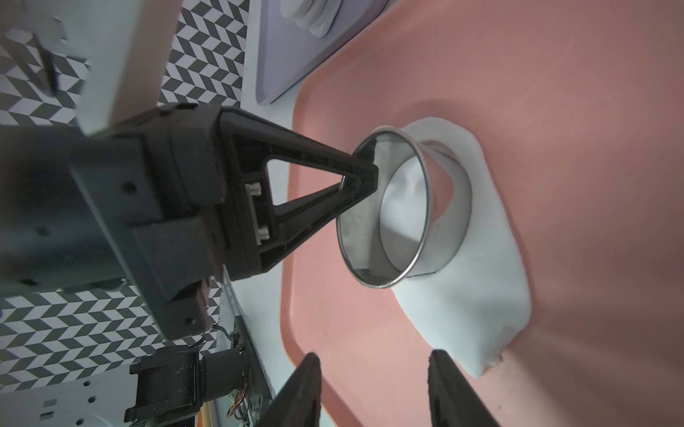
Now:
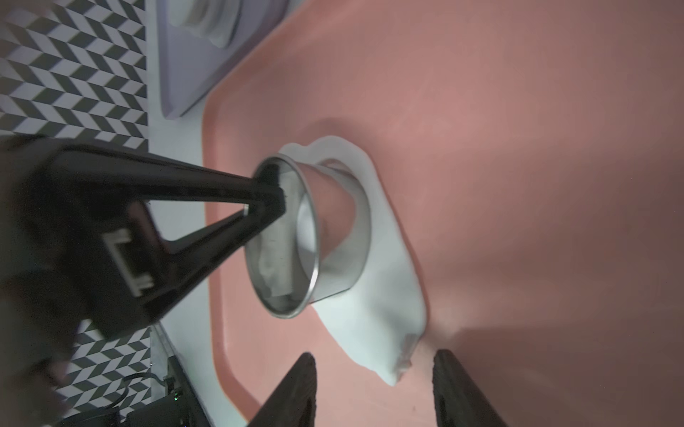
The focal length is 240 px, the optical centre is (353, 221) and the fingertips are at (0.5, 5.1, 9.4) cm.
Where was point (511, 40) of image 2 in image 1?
out of view
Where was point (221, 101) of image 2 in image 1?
[315, 86]
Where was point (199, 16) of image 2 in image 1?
[307, 9]
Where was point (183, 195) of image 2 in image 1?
[302, 160]
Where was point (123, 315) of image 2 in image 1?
[245, 260]
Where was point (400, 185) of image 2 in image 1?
[510, 169]
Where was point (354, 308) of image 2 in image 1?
[439, 293]
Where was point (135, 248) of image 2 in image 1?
[258, 203]
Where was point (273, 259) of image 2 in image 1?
[358, 234]
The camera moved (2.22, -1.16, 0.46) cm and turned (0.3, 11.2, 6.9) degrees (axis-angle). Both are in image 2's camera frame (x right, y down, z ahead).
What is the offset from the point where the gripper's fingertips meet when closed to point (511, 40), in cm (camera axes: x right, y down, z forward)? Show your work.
Match in image 1: out of view, so can't triangulate
Depth by eye ≈ 7.8 cm
Right of the camera ≈ 5.1 cm
Down from the camera ≈ -5.5 cm
From the fingertips = (right, down, depth) - fingertips = (5.1, -5.5, 7.8) - (0.5, 5.1, 9.4) = (4.6, -10.6, -1.6) cm
Between the fingers? no
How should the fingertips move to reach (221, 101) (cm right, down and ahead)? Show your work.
Match in image 1: (315, 86)
Lens distortion: small
With the camera's turn undone = (315, 86) rotated by (-0.3, -11.2, -6.9) degrees = (248, 88)
Disparity in x = 248 - 221 = 27 px
Pixels from centre = 248 - 353 = -105 px
Depth = (focal length × move right - pixels from centre × move ahead) / disparity = (240 × 2.22 - (-105) × 0.46) / 27 = (532.8 - (-48.3)) / 27 = 581.1 / 27 = 21.5 cm
Right of the camera ≈ -11.9 cm
Down from the camera ≈ -10.1 cm
From the fingertips = (right, down, depth) - fingertips = (-11.9, -10.1, 21.5) - (0.5, 5.1, 9.4) = (-12.4, -15.2, 12.1) cm
Between the fingers? no
